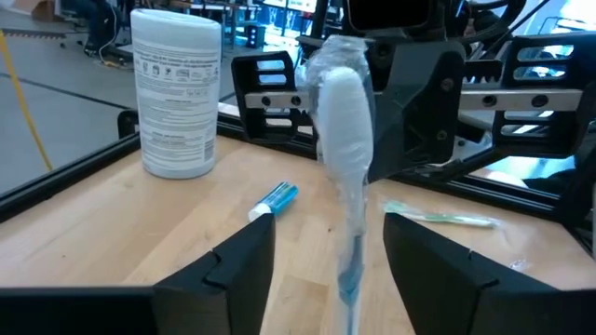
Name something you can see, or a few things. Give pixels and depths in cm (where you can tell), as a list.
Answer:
- small white-capped tube [275,199]: 40.0 cm
- hanging handle [351,271]
- white toothbrush [344,122]: 8.8 cm

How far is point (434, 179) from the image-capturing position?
53.4cm

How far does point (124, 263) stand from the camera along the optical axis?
29.5 centimetres

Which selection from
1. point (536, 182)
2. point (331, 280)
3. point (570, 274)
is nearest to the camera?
point (331, 280)

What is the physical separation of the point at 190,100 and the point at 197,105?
1.3cm

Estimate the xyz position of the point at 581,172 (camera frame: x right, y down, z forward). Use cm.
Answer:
(45.4, 0.4, 48.2)

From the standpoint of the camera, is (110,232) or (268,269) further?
(110,232)

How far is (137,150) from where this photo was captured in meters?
0.486

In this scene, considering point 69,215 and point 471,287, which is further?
point 69,215

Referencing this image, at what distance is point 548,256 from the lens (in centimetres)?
42.2

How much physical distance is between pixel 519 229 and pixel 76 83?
12.250 ft

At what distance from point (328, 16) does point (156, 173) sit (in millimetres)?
920

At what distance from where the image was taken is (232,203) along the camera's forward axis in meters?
0.409

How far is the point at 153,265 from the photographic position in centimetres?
29.9

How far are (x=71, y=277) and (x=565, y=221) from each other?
69.8 centimetres

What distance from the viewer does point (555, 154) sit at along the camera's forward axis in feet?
0.483

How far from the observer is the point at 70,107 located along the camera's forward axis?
8.177 feet

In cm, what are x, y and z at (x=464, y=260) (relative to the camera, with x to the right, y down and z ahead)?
(3.8, 2.1, 7.0)
